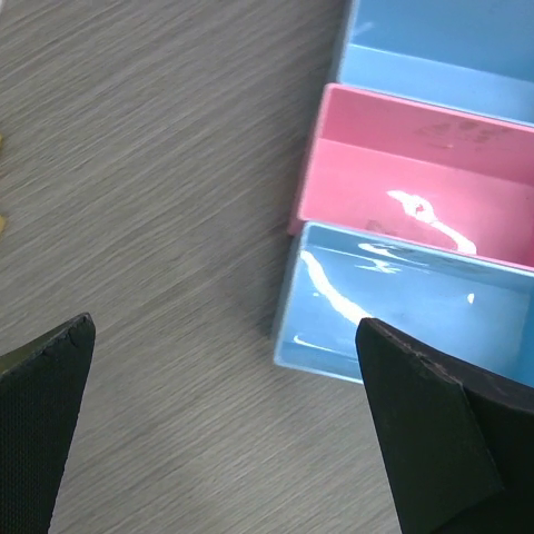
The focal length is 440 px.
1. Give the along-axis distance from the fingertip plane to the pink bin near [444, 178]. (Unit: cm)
Something like 15.3cm.
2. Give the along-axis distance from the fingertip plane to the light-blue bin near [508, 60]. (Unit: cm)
Something like 20.4cm.
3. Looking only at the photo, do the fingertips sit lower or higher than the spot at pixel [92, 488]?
In the photo, the fingertips appear higher than the spot at pixel [92, 488].
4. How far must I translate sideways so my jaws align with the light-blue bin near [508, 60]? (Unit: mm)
My estimate is 182mm right.
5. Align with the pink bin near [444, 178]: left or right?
Right, that's it.
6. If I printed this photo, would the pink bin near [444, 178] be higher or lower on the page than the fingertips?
The pink bin near [444, 178] is higher in the photo.
